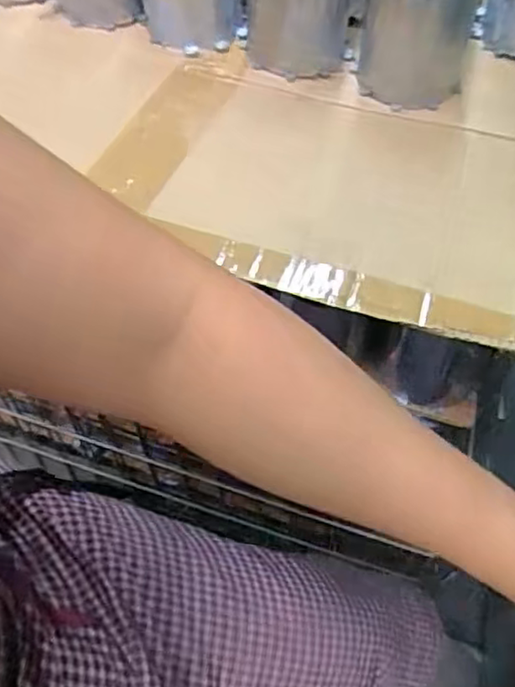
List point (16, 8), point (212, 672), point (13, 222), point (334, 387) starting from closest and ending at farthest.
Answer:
point (13, 222) < point (334, 387) < point (212, 672) < point (16, 8)

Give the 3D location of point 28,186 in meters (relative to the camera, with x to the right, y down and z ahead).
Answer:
(-0.083, -0.057, 0.239)

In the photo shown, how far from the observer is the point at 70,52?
59.8 cm

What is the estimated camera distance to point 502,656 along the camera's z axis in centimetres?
89.3

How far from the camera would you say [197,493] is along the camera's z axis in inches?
35.48

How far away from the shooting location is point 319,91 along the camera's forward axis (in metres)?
0.57

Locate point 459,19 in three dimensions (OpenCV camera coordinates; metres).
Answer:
(0.165, -0.265, 0.512)

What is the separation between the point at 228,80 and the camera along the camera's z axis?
22.53 inches

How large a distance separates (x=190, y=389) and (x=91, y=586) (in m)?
0.22

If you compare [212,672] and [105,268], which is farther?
[212,672]

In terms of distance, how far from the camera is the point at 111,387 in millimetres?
269

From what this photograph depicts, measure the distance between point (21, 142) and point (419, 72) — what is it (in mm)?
387

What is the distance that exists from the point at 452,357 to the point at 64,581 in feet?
1.03

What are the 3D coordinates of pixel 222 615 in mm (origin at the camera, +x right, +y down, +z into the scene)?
(-25, 199, 478)

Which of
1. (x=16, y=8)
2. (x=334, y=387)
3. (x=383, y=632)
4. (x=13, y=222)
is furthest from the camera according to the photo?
(x=16, y=8)

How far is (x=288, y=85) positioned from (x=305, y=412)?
1.275 feet

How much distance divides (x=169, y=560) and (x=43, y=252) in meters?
0.31

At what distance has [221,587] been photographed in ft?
1.60

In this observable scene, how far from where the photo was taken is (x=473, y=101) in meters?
0.55

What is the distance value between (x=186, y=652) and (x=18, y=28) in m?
0.56

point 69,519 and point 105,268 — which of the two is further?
point 69,519

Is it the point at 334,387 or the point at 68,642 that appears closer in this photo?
the point at 334,387

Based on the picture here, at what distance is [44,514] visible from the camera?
0.44 meters
